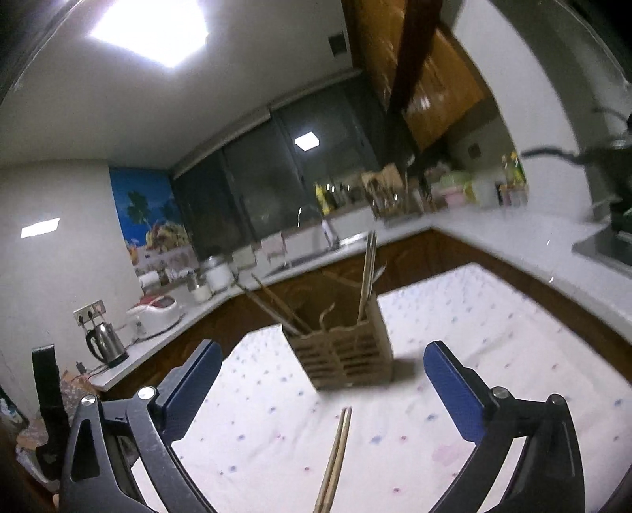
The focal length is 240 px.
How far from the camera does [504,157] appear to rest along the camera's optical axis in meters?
0.860

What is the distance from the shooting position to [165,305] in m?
1.181

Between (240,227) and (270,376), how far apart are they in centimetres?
203.7

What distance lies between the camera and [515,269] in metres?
0.443

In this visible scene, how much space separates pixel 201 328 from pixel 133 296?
0.675 m

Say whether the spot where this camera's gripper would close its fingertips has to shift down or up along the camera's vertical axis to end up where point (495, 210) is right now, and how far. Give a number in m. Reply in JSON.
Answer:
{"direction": "up", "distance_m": 0.316}

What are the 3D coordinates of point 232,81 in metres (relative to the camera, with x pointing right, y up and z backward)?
(-0.678, 1.445, -1.349)

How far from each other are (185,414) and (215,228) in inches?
100.85

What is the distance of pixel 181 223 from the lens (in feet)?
7.475

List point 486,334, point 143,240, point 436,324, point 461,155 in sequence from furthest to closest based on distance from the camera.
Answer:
point 143,240
point 461,155
point 436,324
point 486,334

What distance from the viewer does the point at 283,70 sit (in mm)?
1437

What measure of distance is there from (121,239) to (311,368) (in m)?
1.869

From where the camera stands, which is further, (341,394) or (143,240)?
(143,240)

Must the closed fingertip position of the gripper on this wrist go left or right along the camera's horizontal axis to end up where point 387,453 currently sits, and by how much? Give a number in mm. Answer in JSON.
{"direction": "right", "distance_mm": 76}

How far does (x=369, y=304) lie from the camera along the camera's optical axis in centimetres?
33.6

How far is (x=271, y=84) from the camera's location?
5.197ft

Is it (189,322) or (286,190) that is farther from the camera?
(286,190)

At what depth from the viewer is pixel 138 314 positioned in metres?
1.081

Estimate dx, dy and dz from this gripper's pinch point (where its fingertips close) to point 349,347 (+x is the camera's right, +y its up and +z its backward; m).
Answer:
(0.041, -0.077, -0.219)

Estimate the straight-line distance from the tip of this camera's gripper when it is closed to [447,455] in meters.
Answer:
0.215

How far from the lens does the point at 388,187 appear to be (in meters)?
1.609

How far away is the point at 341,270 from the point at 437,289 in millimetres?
891

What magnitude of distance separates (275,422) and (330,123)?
7.277ft

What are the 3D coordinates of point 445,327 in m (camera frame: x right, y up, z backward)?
(0.237, -0.108, -0.413)

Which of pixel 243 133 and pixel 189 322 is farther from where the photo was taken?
pixel 243 133

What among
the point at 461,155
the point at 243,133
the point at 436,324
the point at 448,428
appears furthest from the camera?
the point at 243,133

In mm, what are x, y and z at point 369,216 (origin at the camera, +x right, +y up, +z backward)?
(374, 421, -1848)
